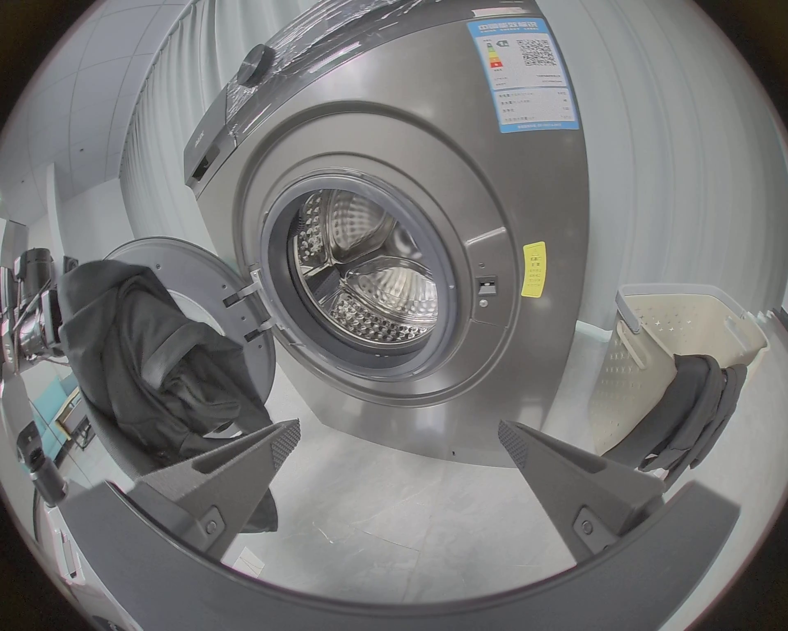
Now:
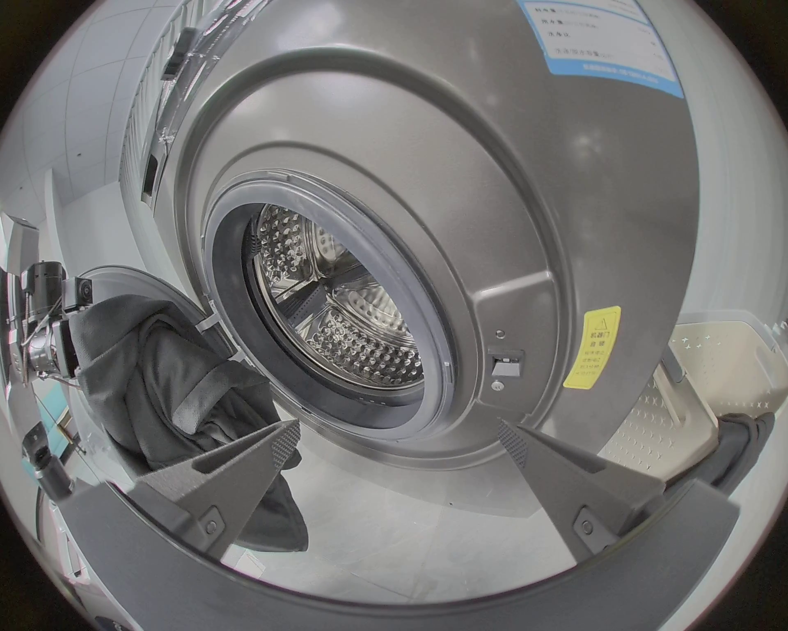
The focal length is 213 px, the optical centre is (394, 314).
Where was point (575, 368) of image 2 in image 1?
[526, 282]
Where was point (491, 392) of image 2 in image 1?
[480, 309]
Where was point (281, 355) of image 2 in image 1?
[310, 319]
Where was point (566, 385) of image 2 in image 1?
[523, 294]
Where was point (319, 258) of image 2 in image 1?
[334, 246]
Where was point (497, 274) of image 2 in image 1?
[477, 229]
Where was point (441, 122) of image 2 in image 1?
[449, 156]
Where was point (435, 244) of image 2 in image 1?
[444, 215]
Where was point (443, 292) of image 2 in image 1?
[449, 242]
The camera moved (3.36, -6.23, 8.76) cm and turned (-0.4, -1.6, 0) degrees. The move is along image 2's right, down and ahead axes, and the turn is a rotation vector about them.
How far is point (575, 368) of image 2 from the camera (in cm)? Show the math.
Match in image 1: (526, 282)
Lens distortion: too large to triangulate
Depth: about 9.4 cm
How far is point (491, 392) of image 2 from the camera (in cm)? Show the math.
Match in image 1: (480, 309)
Lens distortion: too large to triangulate
Depth: about 13.7 cm
